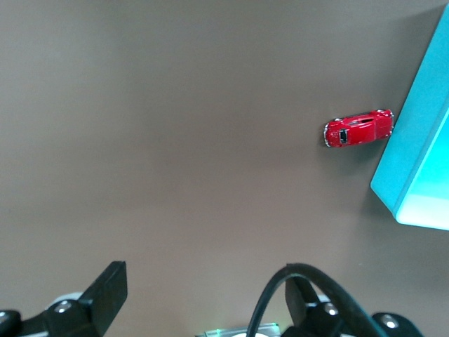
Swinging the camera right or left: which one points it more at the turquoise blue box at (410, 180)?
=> right
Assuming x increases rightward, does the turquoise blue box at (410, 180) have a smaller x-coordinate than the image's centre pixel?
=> no
